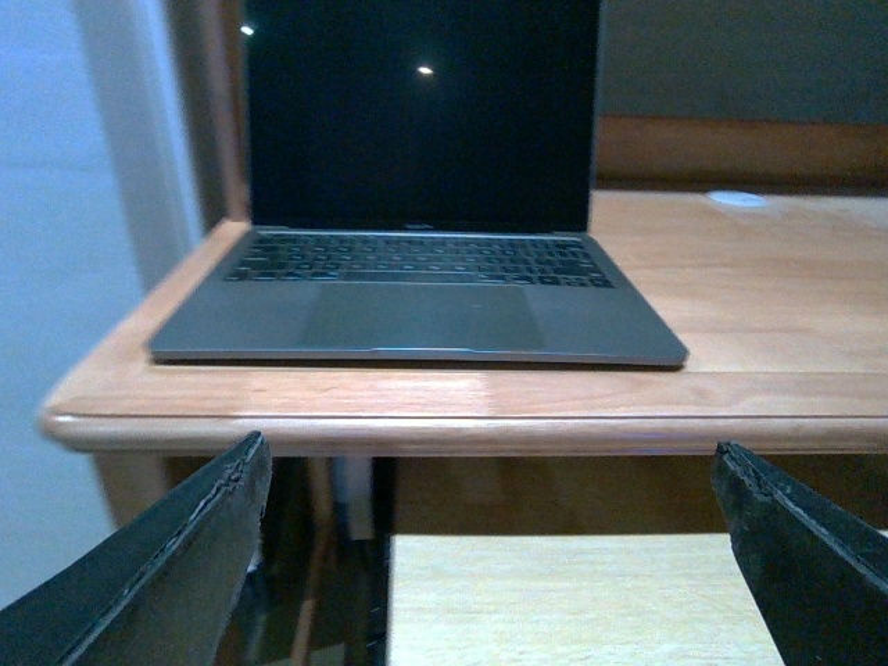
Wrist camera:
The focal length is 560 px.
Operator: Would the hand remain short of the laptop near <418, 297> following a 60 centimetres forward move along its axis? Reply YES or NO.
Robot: NO
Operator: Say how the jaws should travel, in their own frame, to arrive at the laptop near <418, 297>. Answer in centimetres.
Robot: 2.5 centimetres to the left, 9.1 centimetres down, 25.8 centimetres forward
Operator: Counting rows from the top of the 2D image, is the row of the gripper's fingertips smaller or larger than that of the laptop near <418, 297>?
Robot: larger
